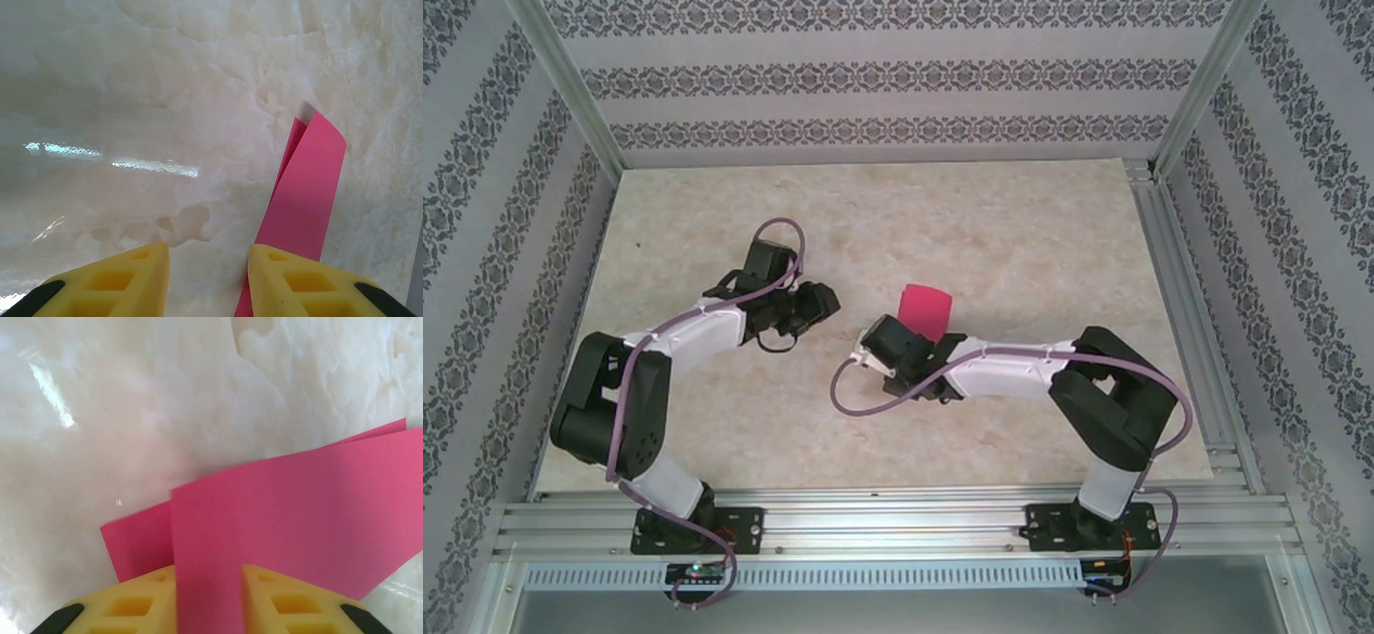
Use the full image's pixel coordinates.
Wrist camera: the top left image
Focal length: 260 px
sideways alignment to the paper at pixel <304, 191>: 9.0 cm to the right.
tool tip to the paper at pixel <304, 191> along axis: 13.9 cm.
